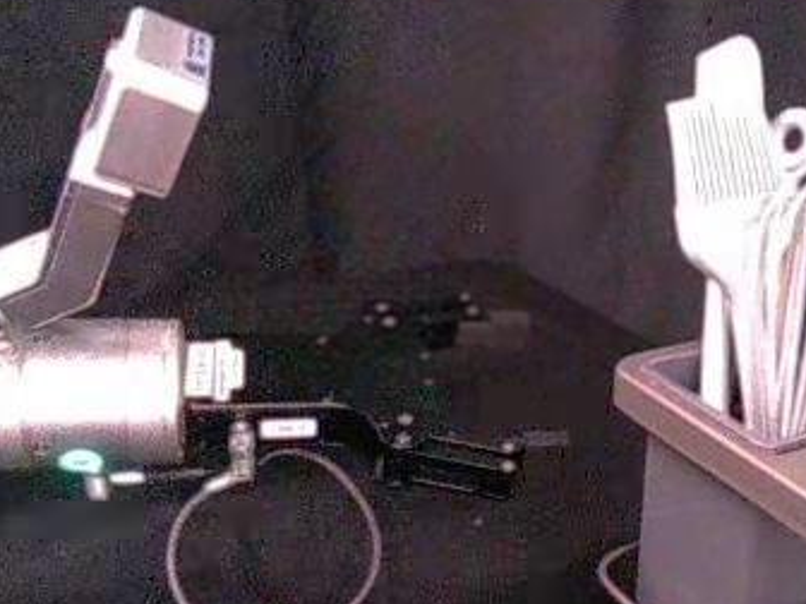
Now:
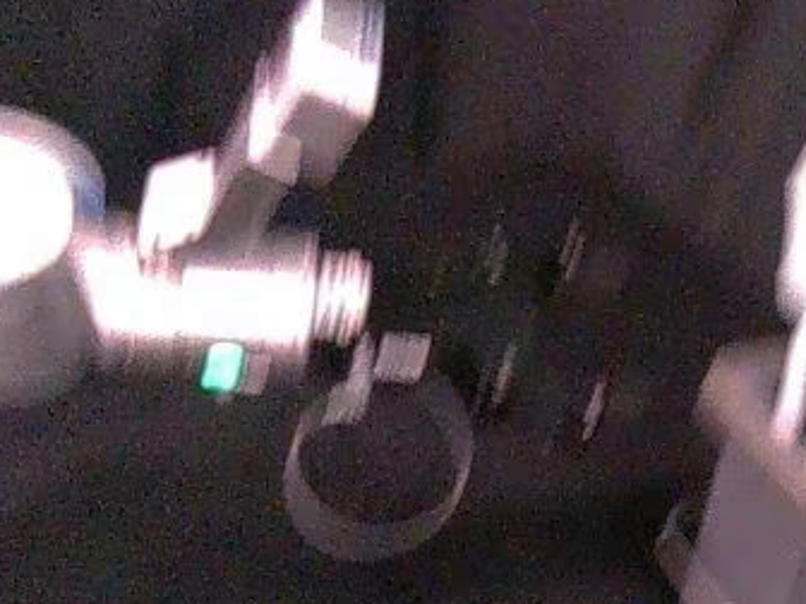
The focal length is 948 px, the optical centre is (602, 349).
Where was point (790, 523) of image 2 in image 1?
[731, 515]
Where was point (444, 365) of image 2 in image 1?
[338, 435]
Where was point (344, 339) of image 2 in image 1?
[219, 409]
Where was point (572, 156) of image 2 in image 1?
[479, 263]
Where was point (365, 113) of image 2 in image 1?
[196, 119]
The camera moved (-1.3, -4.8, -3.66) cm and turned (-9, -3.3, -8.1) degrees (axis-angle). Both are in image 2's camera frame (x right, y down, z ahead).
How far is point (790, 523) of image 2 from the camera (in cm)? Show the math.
In image 1: (731, 515)
Lens distortion: small
With the camera's turn undone = (731, 515) rotated by (9, 3.3, 8.1) degrees = (770, 386)
Disparity in y = 386 - 523 = -137 px
Pixels from centre = 386 - 349 = 37 px
Depth = (focal length * move down - pixels from centre * move ahead) / disparity = (948 * (-4.8) - 37 * (-3.66)) / (-137) = (-4550.4 - (-135.42)) / (-137) = -4414.98 / (-137) = 32.2 cm
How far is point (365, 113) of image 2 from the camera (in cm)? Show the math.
In image 1: (196, 119)
Lens distortion: small
With the camera's turn undone = (196, 119) rotated by (9, 3.3, 8.1) degrees = (286, -93)
Disparity in y = -93 - 113 = -206 px
Pixels from centre = -93 - 349 = -442 px
Depth = (focal length * move down - pixels from centre * move ahead) / disparity = (948 * (-4.8) - (-442) * (-3.66)) / (-206) = (-4550.4 - 1617.72) / (-206) = -6168.12 / (-206) = 29.9 cm
